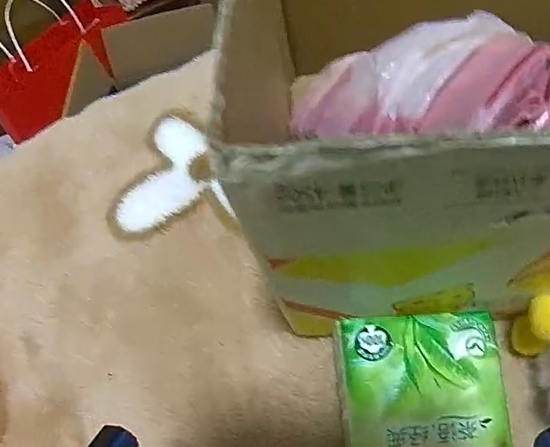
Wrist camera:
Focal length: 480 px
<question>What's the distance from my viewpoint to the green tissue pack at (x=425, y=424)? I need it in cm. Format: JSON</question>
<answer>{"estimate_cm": 12.9}</answer>
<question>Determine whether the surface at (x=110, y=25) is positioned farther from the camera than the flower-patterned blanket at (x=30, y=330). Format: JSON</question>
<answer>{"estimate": true}</answer>
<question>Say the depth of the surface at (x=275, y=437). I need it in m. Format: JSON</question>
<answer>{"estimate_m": 0.159}</answer>
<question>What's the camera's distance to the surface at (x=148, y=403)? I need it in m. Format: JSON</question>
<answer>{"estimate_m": 0.172}</answer>
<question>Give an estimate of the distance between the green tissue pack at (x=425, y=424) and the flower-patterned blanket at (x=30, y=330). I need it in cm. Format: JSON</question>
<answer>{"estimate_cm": 17.2}</answer>
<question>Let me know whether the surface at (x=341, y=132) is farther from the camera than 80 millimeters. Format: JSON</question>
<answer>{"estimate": true}</answer>
